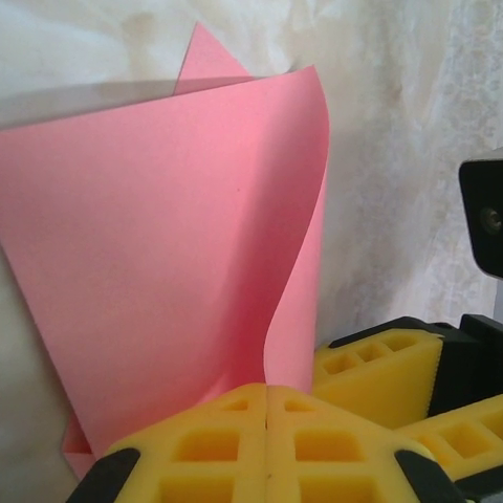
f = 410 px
- How far left or right should I steer the arm to line up with the paper @ [157, 224]?
1: right: 2.3 cm
2: left: 2.3 cm
- 2
- Would the jaws have to travel up or down in the wrist-cam image to be aimed directly at the paper @ [157, 224]?
1: up
2: down
- 1
